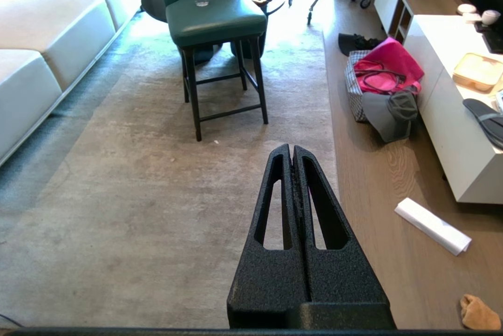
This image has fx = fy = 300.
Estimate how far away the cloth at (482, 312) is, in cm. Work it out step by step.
Real size ~ 12.0 cm
Edge pixels: (460, 312), (495, 312)
Apparent size = 495 - 460 = 35 px
Depth = focal length * real size / apparent size = 300 * 12.0 / 35 = 102.9 cm
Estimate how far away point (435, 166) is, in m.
1.543
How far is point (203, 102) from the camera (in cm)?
189.4
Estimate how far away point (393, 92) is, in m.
1.672
